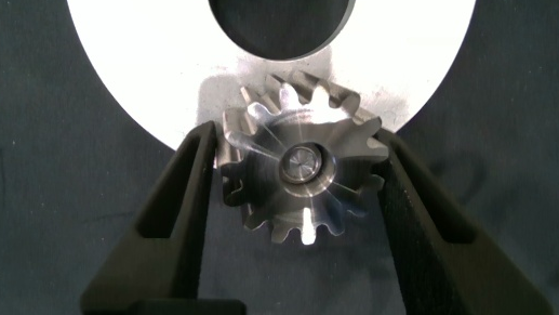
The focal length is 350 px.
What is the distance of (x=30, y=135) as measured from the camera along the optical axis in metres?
0.122

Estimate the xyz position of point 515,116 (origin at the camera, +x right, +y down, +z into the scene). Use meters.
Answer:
(0.101, -0.018, 0.154)

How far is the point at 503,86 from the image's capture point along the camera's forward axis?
5.84 inches

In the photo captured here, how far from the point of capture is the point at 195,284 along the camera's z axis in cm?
8.5

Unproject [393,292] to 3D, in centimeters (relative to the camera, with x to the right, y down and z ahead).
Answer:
(5.5, 6.5, 17.4)

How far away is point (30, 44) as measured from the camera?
113 millimetres

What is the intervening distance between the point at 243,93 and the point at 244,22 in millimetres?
28

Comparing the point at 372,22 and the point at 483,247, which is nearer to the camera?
the point at 483,247

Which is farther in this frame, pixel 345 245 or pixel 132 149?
pixel 345 245

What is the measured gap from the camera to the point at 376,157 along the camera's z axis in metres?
0.103

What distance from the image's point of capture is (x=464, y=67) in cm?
14.2

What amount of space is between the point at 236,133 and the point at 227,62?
0.099ft

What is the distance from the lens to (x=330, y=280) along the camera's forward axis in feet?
0.545

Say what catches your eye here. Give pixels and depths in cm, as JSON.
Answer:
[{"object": "larger gear", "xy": [301, 173], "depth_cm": 10.7}]

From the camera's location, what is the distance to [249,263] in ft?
0.512

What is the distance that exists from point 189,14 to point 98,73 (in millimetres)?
36

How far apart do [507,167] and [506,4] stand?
0.070m

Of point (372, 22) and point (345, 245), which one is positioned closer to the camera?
point (372, 22)
